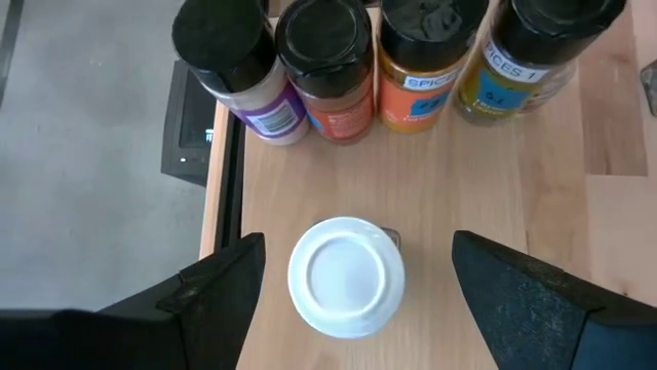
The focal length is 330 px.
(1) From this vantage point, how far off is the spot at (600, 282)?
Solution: 246 mm.
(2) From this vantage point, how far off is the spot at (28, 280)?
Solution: 1195 mm.
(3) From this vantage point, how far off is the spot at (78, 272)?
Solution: 1169 mm.
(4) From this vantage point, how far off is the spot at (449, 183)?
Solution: 231 mm.
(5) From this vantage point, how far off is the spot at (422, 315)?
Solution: 219 mm.
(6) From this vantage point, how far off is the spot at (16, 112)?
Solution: 1323 mm.
